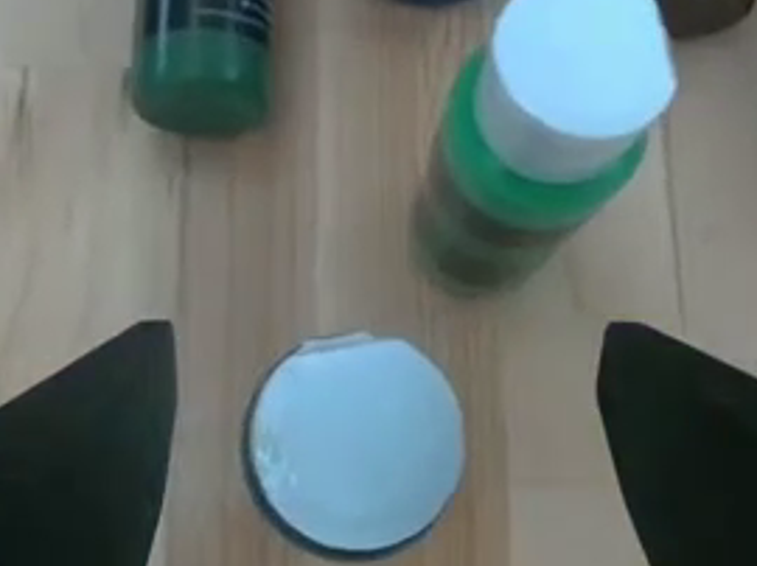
Can the hand, opened 7 centimetres, get around the upright dark bottle near (351, 449)?
yes
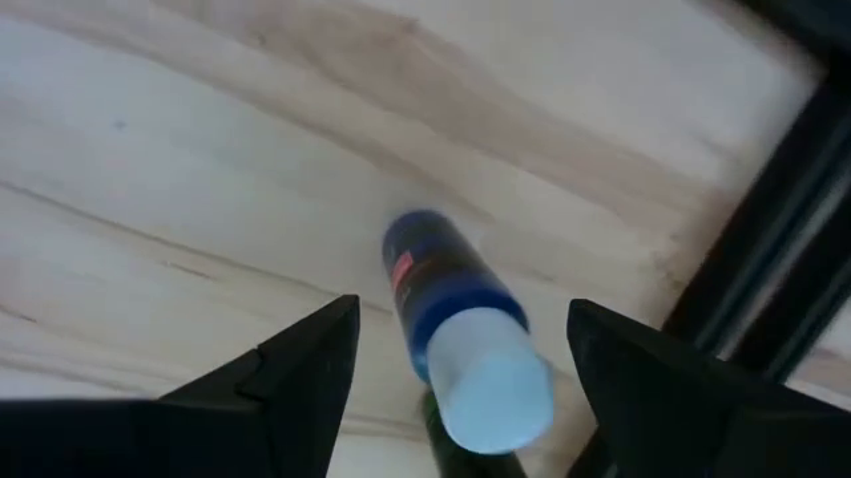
Can the hand, opened 1 centimetre, get around the blue paint bottle near (459, 325)?
no
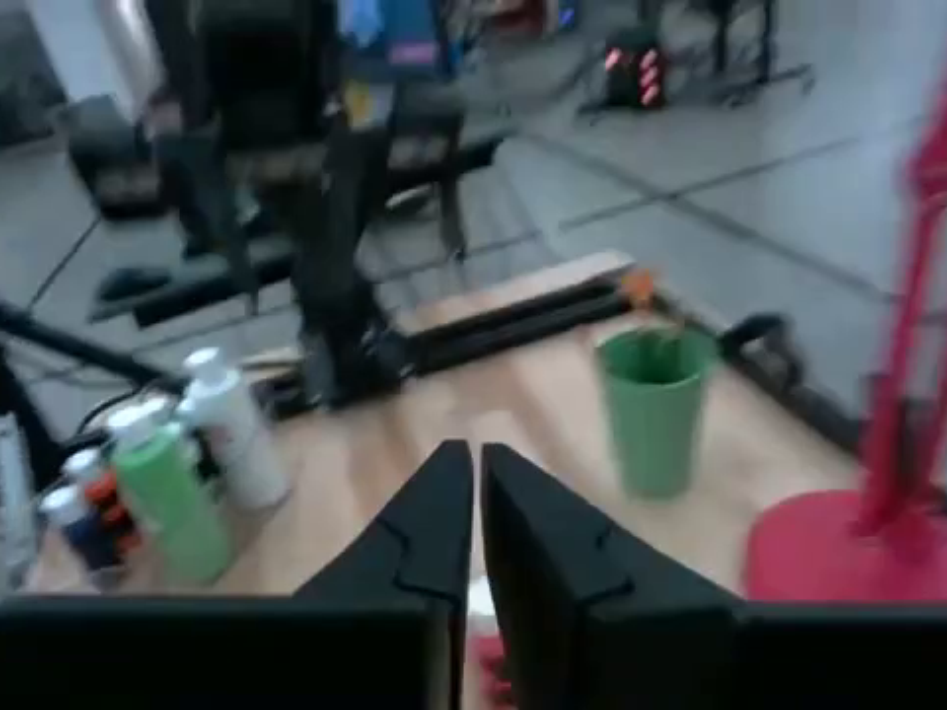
Can the hand, opened 3.2 centimetres, get around the green cup near (654, 405)?
no
